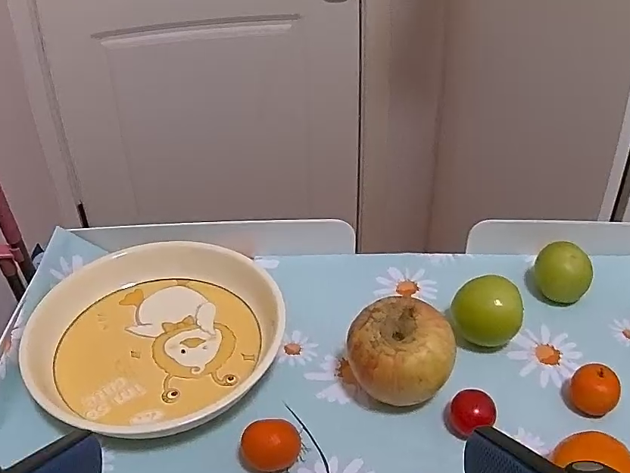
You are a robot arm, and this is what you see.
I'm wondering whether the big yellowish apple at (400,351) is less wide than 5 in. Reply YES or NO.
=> YES
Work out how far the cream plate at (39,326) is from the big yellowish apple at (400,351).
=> Roughly 10.8 in
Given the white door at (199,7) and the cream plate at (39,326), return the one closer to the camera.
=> The cream plate
